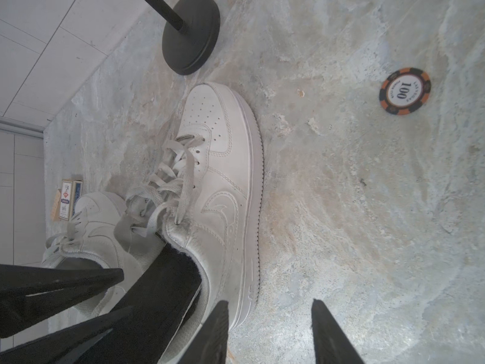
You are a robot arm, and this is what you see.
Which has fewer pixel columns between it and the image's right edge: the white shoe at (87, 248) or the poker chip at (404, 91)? The poker chip
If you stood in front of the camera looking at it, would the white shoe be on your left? No
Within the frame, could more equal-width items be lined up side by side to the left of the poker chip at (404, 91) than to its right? Yes
